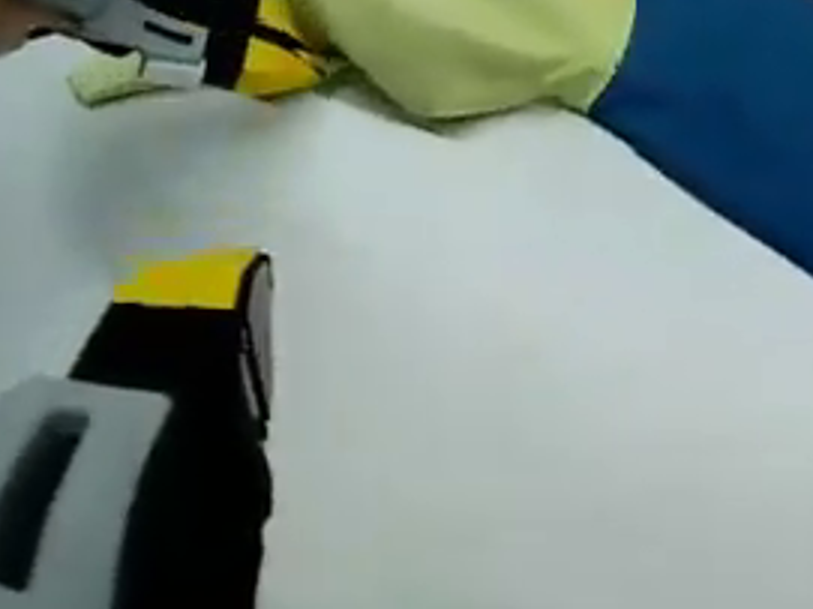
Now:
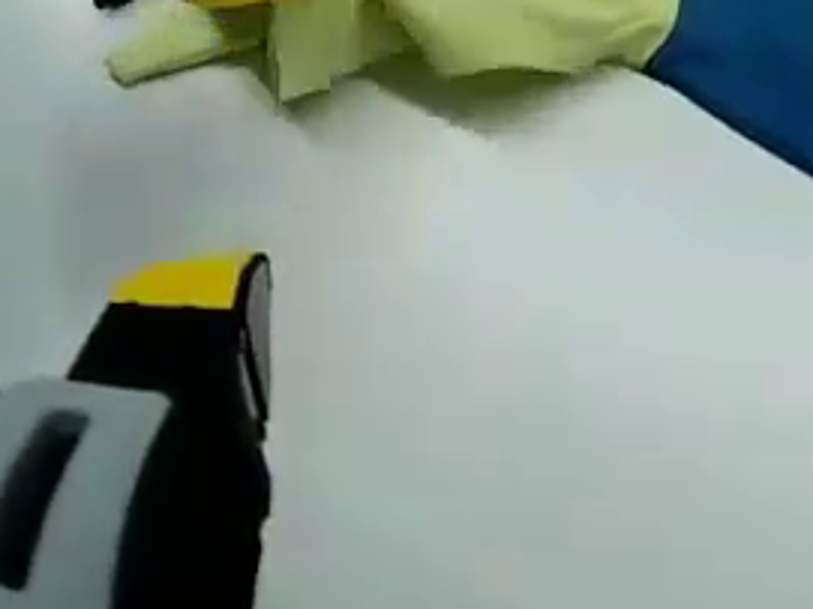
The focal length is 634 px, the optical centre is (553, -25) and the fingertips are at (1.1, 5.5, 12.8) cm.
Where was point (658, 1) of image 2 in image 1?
[608, 39]
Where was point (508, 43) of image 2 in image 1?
[459, 78]
